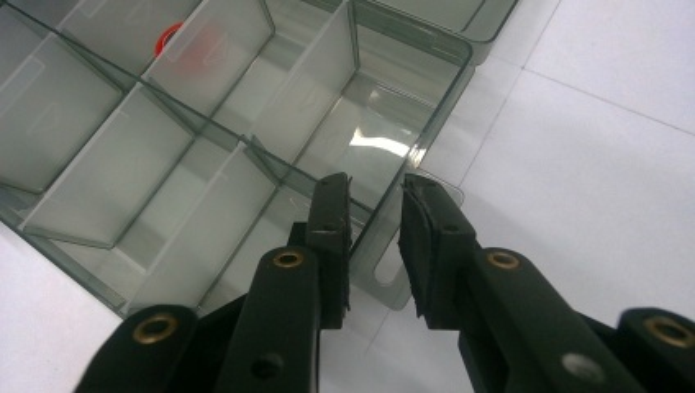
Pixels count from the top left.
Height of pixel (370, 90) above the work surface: 0 cm.
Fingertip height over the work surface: 3 cm.
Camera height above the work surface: 14 cm.
